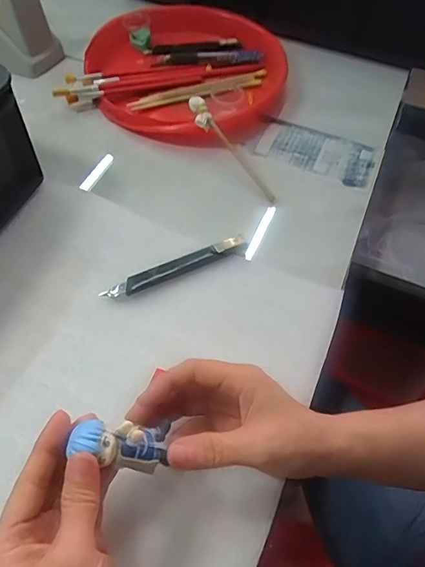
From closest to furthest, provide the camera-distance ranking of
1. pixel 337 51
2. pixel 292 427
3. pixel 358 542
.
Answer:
pixel 292 427, pixel 358 542, pixel 337 51

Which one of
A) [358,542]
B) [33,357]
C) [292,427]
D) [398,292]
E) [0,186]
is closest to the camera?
[292,427]

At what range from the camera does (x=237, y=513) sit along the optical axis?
0.297 metres

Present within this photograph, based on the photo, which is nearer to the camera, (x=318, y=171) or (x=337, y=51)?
(x=318, y=171)

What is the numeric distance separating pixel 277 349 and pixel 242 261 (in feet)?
0.305

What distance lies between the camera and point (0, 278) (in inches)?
15.55

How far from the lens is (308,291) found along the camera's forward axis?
16.05 inches

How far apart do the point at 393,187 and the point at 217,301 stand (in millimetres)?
573

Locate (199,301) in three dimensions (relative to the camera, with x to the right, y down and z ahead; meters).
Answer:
(-0.011, 0.016, 0.388)

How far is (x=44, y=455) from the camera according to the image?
0.248m

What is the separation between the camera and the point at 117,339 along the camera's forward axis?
36.9 centimetres

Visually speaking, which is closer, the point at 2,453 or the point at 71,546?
the point at 71,546

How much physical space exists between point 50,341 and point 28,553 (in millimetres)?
173

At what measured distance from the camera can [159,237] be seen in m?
0.434

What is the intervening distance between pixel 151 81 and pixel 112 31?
0.087 metres

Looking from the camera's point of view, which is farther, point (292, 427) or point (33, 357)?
point (33, 357)

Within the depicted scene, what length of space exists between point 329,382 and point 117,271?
15.43 inches

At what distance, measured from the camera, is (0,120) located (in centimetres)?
39.5

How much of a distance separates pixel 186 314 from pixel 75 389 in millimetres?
107

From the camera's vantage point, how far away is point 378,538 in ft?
1.615

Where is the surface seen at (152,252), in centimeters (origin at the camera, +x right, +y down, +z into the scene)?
(-5.7, -2.9, 41.9)

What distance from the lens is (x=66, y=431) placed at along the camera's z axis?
260 millimetres

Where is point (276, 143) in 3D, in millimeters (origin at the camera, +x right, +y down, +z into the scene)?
(76, -167, 532)
